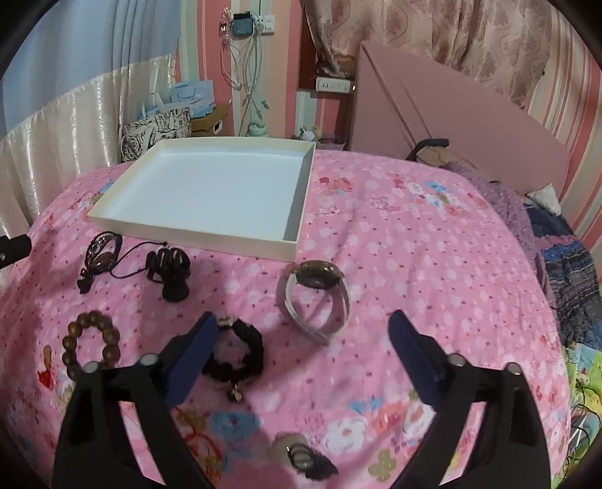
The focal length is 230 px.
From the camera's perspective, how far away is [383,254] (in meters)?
0.26

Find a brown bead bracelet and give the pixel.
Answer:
[93,343]

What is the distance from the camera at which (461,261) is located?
0.849 feet

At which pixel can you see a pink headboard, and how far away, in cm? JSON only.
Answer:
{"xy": [450, 125], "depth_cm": 80.3}

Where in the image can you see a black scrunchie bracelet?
[236,354]

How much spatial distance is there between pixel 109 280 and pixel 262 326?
205mm

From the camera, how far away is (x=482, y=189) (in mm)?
664

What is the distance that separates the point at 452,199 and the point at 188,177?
47.2cm

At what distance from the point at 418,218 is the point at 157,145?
0.50 meters

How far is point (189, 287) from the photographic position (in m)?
0.22

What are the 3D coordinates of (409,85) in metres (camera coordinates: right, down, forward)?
(0.447, -0.667, 0.712)

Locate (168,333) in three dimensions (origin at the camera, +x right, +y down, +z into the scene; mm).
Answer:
(-128, 83, 185)

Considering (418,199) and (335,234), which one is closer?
(335,234)

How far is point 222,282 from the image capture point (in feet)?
0.75

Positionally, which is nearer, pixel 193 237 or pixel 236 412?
pixel 236 412

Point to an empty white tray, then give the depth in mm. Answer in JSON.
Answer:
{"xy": [196, 235], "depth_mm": 237}

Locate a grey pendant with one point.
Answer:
(297,455)

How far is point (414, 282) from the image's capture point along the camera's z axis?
0.779 feet

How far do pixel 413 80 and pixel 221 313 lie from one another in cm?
105.1

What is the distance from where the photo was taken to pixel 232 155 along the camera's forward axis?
0.40 m

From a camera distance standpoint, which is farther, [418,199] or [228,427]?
[418,199]

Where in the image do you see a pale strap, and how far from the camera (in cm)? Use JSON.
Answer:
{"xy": [313, 296], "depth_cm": 22.6}

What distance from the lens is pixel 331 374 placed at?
17.4 centimetres
